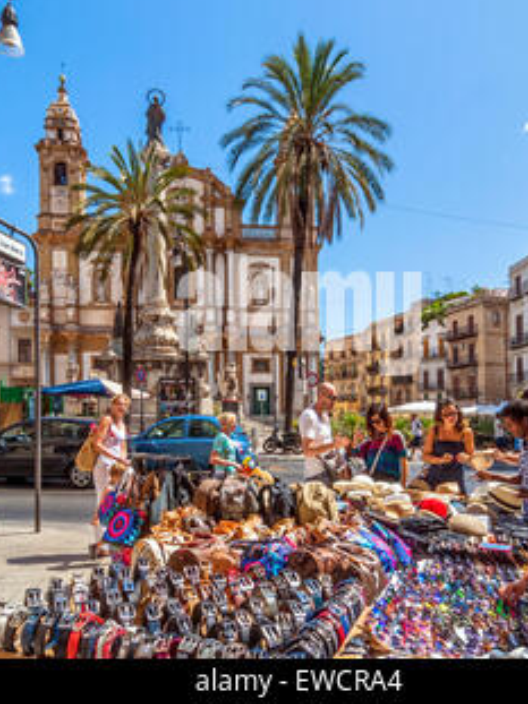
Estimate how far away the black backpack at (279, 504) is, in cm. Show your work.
Edge pixels: (277, 478), (277, 523)
True size ≈ 36.0 cm
Size in the image = 523 - 478 = 45 px
Focal length ≈ 670 px
Distance = focal length * true size / size in the image = 670 * 36.0 / 45 = 536.0 cm
